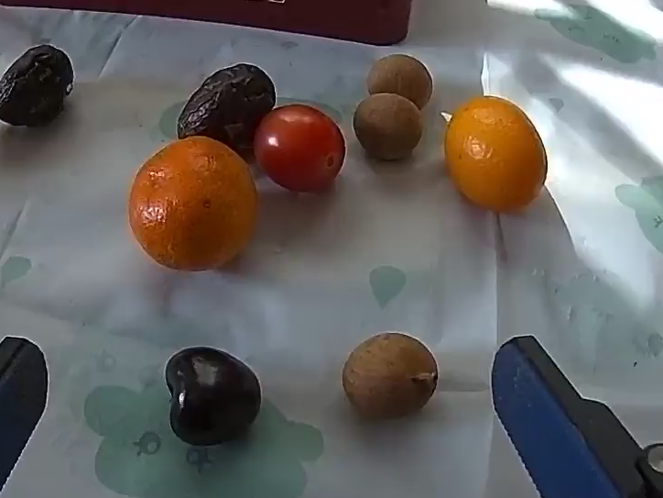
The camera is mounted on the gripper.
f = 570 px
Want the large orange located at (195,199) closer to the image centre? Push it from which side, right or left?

left

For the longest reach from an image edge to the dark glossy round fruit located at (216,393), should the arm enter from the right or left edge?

right

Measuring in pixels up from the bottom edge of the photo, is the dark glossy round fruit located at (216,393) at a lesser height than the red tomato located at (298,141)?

yes

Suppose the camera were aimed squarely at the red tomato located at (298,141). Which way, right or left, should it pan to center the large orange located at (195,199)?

left

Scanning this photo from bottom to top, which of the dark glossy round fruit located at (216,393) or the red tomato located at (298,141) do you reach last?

the red tomato

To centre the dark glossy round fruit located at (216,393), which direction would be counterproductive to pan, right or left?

right

